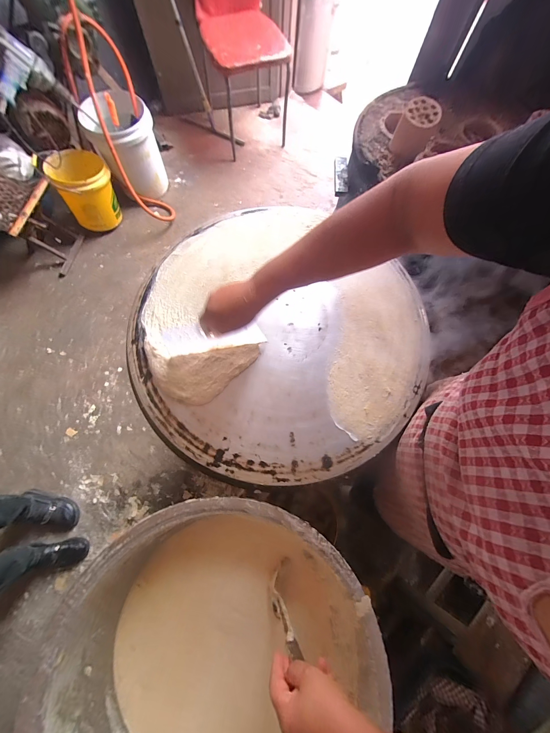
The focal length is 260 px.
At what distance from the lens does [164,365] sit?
49.7 cm

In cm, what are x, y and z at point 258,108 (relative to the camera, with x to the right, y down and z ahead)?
(-11.3, -179.2, 182.3)

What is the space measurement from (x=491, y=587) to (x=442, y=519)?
0.09 m

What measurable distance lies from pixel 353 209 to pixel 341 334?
0.28 metres

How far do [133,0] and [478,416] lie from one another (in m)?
2.42

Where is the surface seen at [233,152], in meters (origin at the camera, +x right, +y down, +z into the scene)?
(-0.271, -1.389, 1.707)

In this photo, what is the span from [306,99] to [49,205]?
79.38 inches

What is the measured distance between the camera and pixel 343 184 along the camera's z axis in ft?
2.78

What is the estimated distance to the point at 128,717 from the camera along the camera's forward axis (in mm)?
486

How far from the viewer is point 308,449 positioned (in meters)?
0.48

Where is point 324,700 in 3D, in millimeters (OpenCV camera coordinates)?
(53, 356, 280)

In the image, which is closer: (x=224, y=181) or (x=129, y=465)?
(x=129, y=465)

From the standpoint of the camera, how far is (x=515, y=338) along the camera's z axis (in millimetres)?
214

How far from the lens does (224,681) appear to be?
51.5 centimetres

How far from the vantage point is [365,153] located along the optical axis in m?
0.76

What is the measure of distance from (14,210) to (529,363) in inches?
69.46

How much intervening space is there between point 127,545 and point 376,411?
504 mm

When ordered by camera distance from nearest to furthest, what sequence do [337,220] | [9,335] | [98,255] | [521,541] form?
[521,541] < [337,220] < [9,335] < [98,255]

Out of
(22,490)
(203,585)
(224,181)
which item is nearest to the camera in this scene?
(203,585)

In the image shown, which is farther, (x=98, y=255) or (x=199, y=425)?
(x=98, y=255)

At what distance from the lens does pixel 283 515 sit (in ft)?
1.56

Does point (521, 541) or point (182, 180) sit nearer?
point (521, 541)

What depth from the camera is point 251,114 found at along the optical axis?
1.78m
